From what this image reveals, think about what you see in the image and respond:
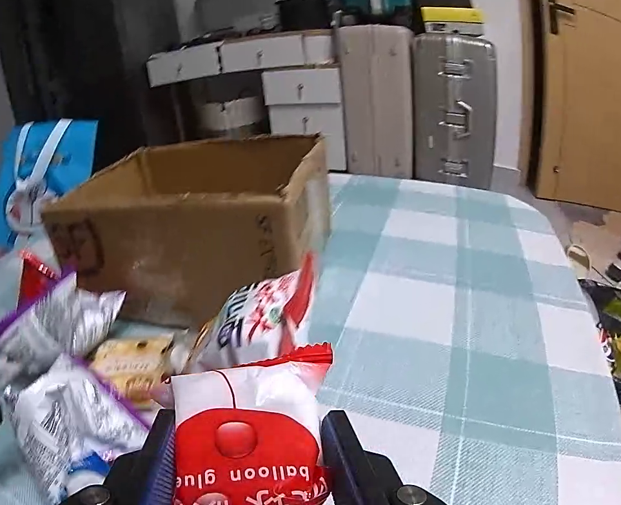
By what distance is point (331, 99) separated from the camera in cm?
182.8

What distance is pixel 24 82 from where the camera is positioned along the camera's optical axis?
216.6 centimetres

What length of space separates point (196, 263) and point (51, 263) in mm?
304

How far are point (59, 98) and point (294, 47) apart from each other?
5.665 feet

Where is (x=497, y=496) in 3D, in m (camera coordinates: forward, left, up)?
(0.166, -0.107, -0.122)

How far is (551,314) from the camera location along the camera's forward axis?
302mm

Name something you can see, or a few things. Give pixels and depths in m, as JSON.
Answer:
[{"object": "checked tabletop", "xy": [459, 278], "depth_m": 0.354}, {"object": "red-and-white balloon glue packet", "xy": [243, 446], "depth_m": 0.095}]

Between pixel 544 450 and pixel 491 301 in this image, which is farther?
pixel 491 301

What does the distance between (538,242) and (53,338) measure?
0.493 meters

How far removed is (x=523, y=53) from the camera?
6.320 ft

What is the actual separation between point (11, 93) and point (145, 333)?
123.79 inches

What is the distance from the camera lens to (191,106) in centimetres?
219.5

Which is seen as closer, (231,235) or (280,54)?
(231,235)

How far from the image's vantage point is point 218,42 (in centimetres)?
182.5

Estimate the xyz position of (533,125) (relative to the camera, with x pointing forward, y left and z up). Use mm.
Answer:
(2039, -1354, 815)

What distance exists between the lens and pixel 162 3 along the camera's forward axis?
2.378m

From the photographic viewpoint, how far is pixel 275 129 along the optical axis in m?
2.022
